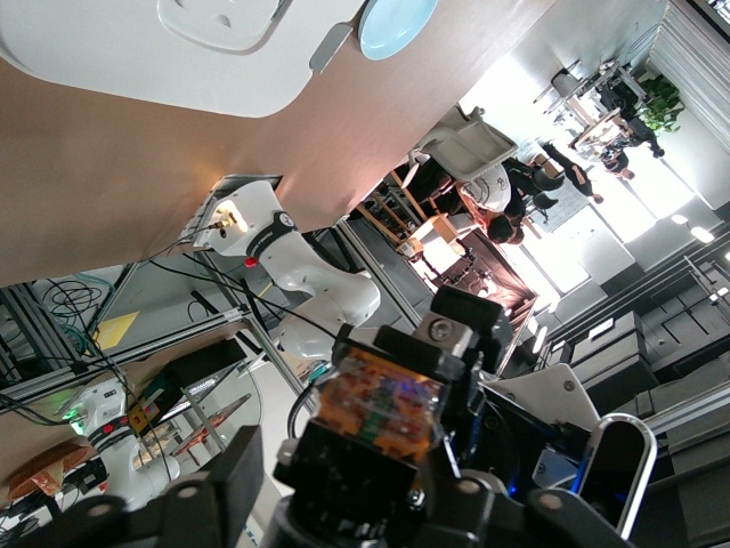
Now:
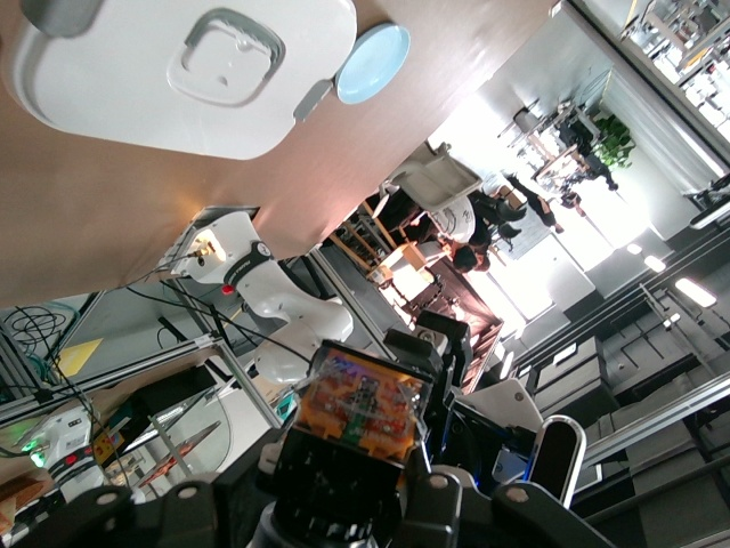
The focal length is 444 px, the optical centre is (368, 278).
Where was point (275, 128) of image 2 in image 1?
[290, 81]
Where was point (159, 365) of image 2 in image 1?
[189, 339]
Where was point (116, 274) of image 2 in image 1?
[138, 247]
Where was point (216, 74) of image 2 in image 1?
[216, 13]
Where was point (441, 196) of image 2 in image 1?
[474, 164]
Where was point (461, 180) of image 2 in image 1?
[495, 147]
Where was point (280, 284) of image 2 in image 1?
[304, 257]
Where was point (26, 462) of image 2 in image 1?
[68, 430]
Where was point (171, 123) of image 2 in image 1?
[170, 73]
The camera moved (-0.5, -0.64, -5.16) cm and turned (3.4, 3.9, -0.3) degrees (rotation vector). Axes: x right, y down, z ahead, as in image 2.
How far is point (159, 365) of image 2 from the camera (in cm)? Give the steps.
Same point in image 1: (189, 339)
Lens distortion: small
Without the rotation = (189, 339) rotated by (-3.4, -3.9, 0.3) degrees = (150, 367)
Shift in x = 150 − 159 = -9 px, too small to triangulate
Estimated depth ≈ 173.3 cm
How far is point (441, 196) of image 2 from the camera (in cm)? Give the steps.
Same point in image 1: (474, 164)
Lens distortion: small
Without the rotation = (474, 164) rotated by (-3.4, -3.9, 0.3) degrees = (442, 194)
Shift in y = 194 − 196 = -2 px, too small to triangulate
Estimated depth ≈ 236.1 cm
